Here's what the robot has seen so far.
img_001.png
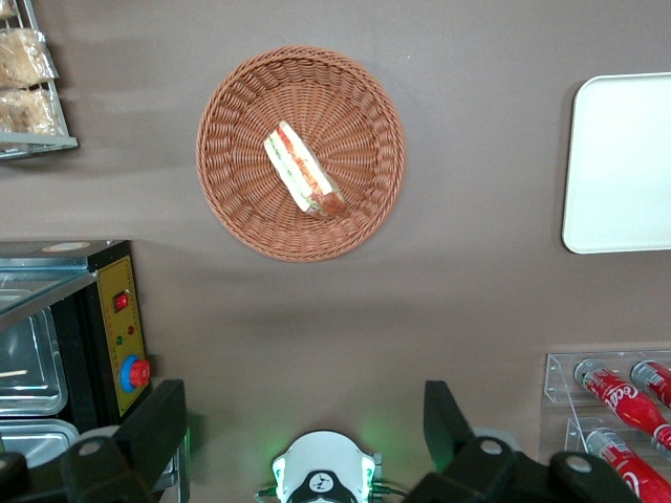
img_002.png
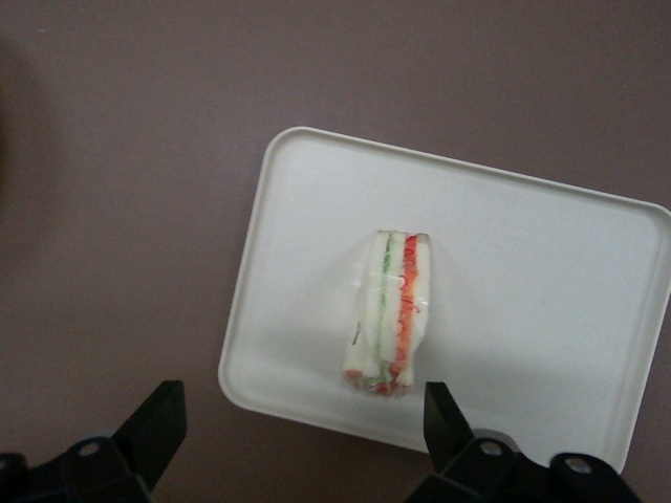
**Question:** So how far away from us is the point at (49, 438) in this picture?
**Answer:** approx. 399 mm

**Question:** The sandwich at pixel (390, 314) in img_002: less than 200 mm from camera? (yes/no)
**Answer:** no

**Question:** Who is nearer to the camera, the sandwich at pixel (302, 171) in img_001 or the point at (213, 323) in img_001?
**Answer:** the sandwich at pixel (302, 171) in img_001

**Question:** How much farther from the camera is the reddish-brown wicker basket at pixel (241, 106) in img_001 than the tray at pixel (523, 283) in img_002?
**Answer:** 213 mm

